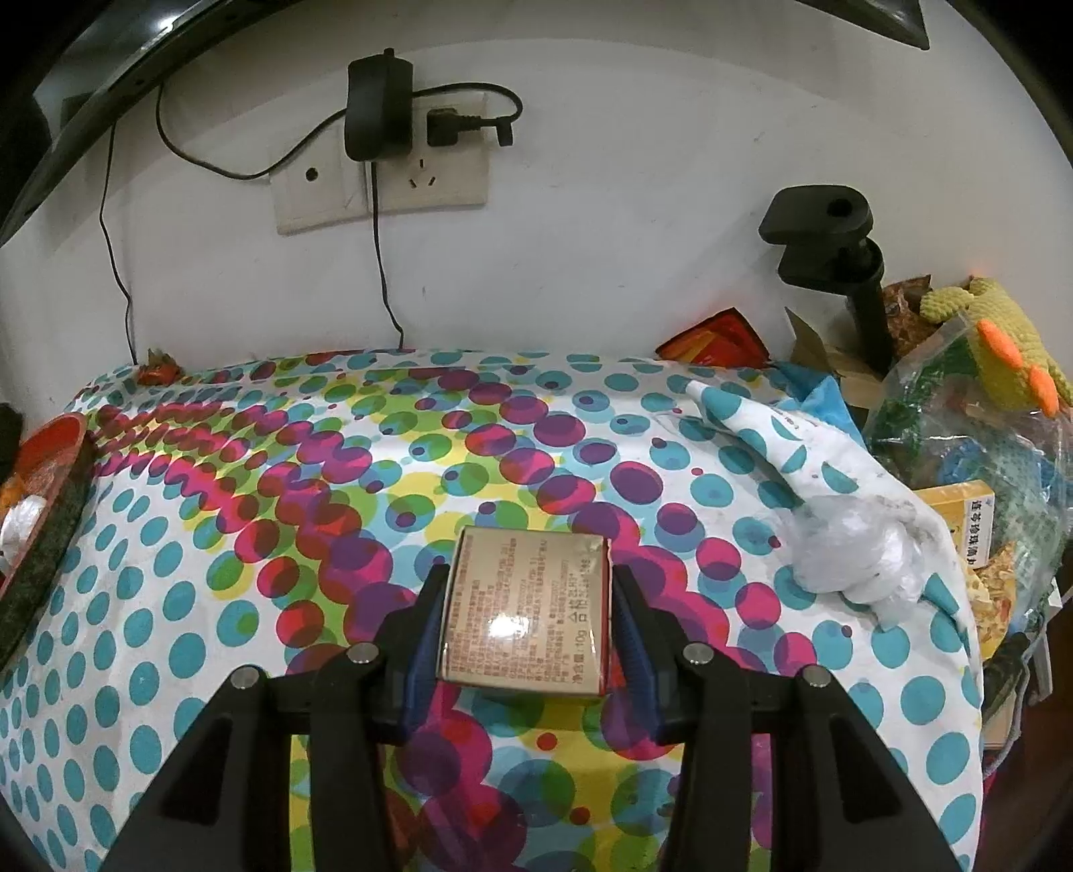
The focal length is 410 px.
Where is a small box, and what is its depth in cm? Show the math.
Location: (527, 594)
Edge pixels: (446, 606), (607, 617)
Apparent size = sqrt((607 - 446)^2 + (617 - 606)^2) = 161 px
True size ≈ 4.0 cm
Distance from the camera = focal length * true size / apparent size = 410 * 4.0 / 161 = 10.2 cm
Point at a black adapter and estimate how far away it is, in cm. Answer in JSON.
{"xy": [377, 128], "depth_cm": 16.4}
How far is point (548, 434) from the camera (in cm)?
23.6
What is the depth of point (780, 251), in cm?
24.0
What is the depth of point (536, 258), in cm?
26.8
